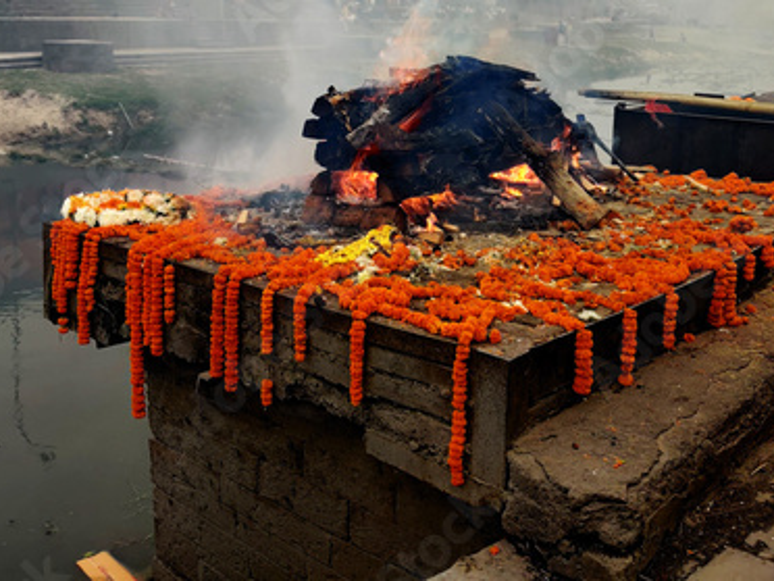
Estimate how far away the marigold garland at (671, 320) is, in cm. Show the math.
Endpoints: (673, 290), (669, 350)
True size: about 37.2 cm
Size in pixels = sqrt((673 - 669)^2 + (350 - 290)^2) = 60 px
Focal length: about 860 px
Distance from the camera = focal length * true size / size in pixels = 860 * 37.2 / 60 = 533.2 cm
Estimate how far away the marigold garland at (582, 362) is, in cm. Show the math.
Endpoints: (586, 329), (581, 396)
True size: about 36.7 cm
Size in pixels = sqrt((586 - 581)^2 + (396 - 329)^2) = 67 px
Distance from the camera = focal length * true size / size in pixels = 860 * 36.7 / 67 = 471.1 cm
